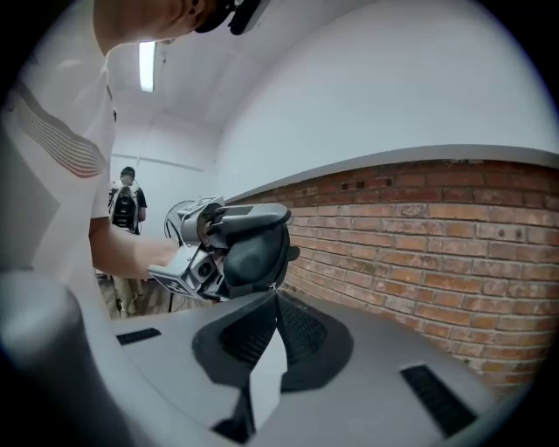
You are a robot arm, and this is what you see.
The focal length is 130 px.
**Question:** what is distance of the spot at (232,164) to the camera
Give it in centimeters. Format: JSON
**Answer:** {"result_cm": 144}

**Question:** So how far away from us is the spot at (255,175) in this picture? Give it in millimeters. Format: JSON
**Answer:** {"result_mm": 963}

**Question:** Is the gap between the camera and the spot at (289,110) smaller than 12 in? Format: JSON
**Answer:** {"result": false}

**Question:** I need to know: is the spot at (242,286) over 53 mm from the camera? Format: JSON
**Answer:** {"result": true}

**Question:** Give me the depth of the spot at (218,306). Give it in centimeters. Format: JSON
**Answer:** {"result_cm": 8}

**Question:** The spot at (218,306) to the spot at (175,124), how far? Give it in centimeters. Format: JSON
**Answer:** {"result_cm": 315}

